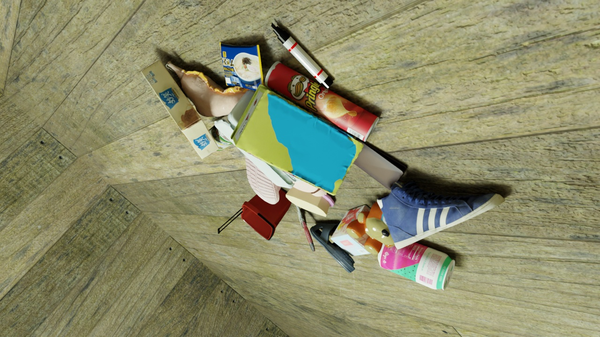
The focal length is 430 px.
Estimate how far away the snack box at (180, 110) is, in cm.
103.7
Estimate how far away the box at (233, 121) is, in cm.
89.2
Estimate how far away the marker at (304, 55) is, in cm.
74.7
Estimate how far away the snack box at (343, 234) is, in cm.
107.4
